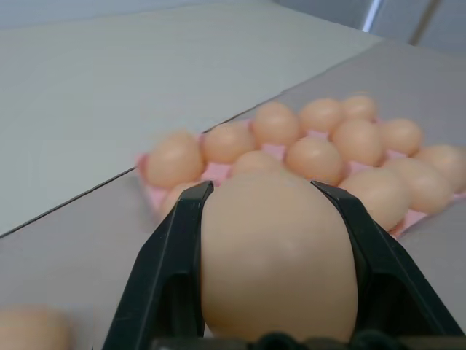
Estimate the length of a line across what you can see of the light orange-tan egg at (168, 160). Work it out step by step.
Physical size ≈ 3.8 cm
Edges: (146, 167), (200, 152)
Size in pixels = √((200 - 146)² + (167 - 152)²) = 56 px
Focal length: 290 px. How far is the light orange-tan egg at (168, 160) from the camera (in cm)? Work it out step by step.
Depth = focal length · physical size / size in pixels = 290 · 3.8 / 56 = 19.7 cm
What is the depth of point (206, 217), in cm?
7.1
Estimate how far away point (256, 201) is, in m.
0.070
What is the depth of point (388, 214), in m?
0.167
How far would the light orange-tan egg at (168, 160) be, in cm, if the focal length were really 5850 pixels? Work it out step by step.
Depth = focal length · physical size / size in pixels = 5850 · 3.8 / 56 = 397.0 cm
